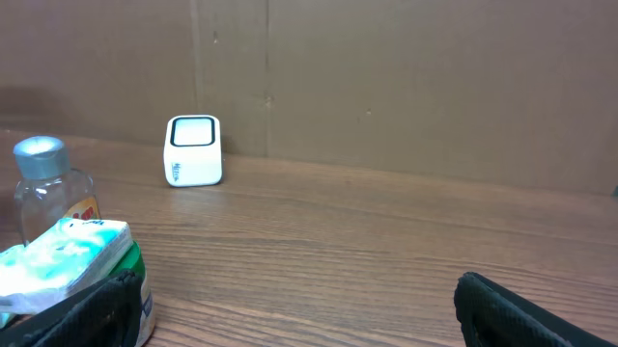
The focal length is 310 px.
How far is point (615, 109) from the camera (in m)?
0.503
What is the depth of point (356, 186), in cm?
55.5
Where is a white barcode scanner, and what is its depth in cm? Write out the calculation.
Location: (191, 149)
Edge pixels: (164, 152), (220, 148)
Span in the image = √((220 − 164)² + (152 − 148)²) = 56 px
Physical span ≈ 8.7 cm
Depth = focal length × physical span ÷ span in the image = 310 × 8.7 ÷ 56 = 48.2 cm
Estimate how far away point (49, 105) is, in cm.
70.0
